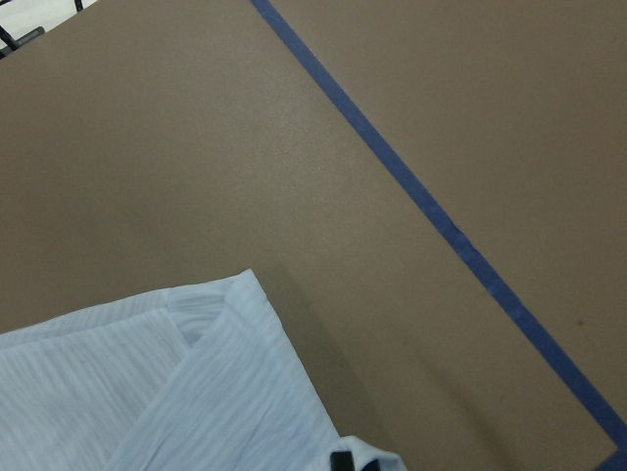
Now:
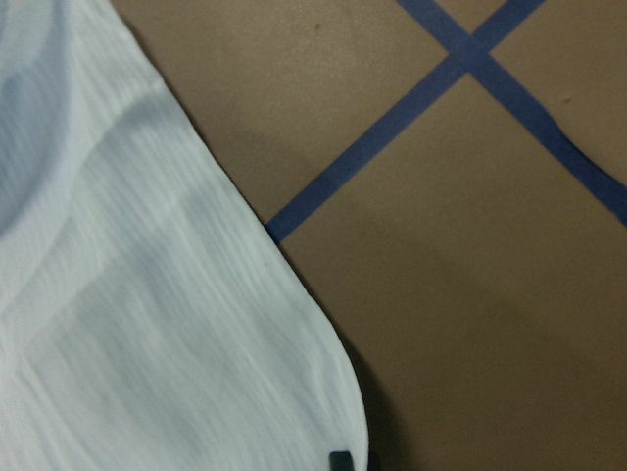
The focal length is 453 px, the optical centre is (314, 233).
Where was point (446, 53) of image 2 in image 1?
[613, 447]
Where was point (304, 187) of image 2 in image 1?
out of view
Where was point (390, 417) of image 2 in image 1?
out of view
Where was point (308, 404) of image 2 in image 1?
out of view
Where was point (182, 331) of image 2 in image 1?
out of view
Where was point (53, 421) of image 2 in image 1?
out of view
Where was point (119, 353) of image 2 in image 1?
out of view
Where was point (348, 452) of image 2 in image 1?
out of view
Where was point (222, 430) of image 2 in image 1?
out of view
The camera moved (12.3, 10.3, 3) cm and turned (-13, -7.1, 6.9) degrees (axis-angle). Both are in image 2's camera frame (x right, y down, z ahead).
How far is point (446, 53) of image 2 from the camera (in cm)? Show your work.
In image 1: (613, 447)
Lens distortion: small
With the camera's turn undone = (613, 447) rotated by (13, 7.1, -6.9) degrees = (694, 305)
Shift in y = 305 − 53 = 252 px
Pixels from centre = 305 − 233 = 72 px
Depth = (focal length × move down − pixels from centre × move ahead) / shift = (453 × 10.3 − 72 × 3) / 252 = (4665.9 − 216) / 252 = 4449.9 / 252 = 17.7 cm
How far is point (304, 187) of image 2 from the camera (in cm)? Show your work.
In image 1: out of view, so can't triangulate
Depth by eye ≈ 18.6 cm
